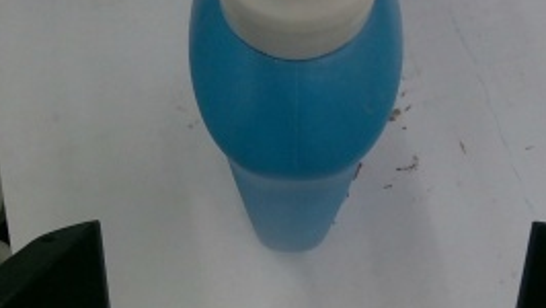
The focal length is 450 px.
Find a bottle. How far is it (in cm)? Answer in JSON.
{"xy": [294, 25], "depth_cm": 7.9}
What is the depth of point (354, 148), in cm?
10.5
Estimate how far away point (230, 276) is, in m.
0.255
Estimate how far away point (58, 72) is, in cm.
28.5
